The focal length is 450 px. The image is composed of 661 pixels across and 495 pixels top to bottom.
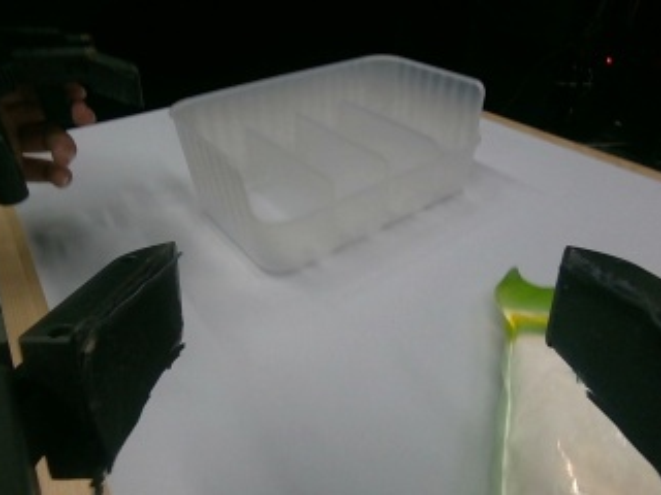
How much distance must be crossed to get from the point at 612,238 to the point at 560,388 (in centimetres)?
19.8

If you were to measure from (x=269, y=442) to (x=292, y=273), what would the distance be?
0.130 m

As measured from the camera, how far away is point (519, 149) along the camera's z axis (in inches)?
19.17

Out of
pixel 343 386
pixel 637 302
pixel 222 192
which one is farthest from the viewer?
pixel 222 192

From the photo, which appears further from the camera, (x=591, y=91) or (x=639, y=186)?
(x=591, y=91)

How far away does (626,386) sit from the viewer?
74mm

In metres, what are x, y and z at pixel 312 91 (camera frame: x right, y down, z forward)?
(-0.017, -0.147, 0.422)

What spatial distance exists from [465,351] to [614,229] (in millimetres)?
194

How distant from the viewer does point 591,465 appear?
183 mm

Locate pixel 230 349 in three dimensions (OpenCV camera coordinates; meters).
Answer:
(-0.061, 0.062, 0.273)

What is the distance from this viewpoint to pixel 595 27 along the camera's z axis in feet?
5.504

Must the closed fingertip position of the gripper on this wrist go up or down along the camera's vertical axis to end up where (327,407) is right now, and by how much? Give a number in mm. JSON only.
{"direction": "down", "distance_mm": 80}

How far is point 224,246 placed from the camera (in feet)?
1.163

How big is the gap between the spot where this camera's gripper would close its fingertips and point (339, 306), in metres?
0.192

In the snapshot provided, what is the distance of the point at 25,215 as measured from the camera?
1.291 ft

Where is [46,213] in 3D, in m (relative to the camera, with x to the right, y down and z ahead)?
(-0.256, -0.031, 0.395)

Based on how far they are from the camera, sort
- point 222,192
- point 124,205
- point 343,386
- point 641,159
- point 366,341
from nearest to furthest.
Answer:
point 343,386
point 366,341
point 222,192
point 124,205
point 641,159

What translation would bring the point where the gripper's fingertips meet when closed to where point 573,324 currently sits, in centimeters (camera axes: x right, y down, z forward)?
(4.0, 0.8, -2.7)

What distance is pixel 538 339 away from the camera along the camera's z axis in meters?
0.246

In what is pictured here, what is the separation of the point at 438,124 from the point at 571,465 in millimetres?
312

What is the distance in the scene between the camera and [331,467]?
216 mm

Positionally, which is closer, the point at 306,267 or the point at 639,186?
the point at 306,267

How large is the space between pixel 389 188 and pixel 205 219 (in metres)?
0.160

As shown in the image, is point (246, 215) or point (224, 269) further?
point (224, 269)

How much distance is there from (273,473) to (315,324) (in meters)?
0.097

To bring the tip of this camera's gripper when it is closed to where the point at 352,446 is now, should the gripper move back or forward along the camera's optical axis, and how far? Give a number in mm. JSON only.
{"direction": "forward", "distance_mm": 111}

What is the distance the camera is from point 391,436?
229mm
